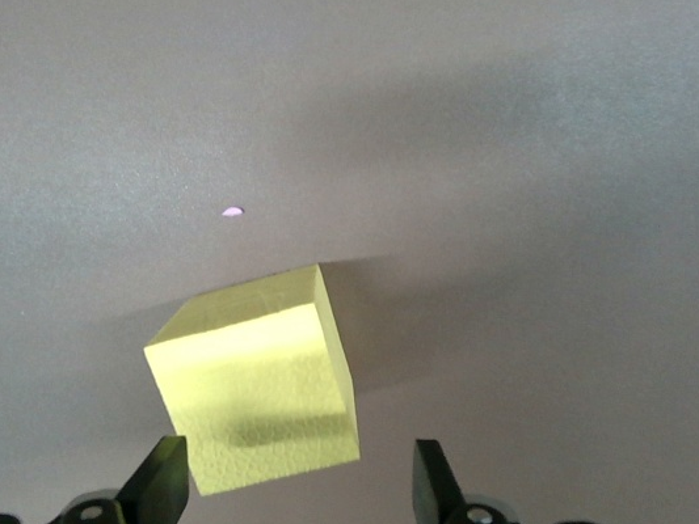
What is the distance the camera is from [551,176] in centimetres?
22.5

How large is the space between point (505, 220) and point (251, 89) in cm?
12.3

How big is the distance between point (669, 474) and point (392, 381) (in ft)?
0.499

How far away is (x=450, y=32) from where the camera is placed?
21.1 cm

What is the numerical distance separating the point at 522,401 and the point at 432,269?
0.081m

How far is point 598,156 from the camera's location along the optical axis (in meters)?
0.224

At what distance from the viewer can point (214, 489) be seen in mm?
177

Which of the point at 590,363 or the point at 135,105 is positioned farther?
the point at 590,363

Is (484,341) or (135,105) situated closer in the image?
(135,105)

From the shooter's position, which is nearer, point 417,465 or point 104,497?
point 104,497

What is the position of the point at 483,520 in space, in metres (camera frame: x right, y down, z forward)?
(0.029, 0.056, 0.108)

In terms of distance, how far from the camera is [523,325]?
0.781ft

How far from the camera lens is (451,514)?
0.372ft

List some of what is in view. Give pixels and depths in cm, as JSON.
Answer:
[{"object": "yellow cube", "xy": [260, 383], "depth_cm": 17.0}]

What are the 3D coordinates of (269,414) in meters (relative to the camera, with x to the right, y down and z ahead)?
(-0.028, 0.053, 0.172)

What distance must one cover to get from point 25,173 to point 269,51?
117mm

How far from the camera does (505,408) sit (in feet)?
0.808

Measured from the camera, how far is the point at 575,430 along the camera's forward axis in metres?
0.250
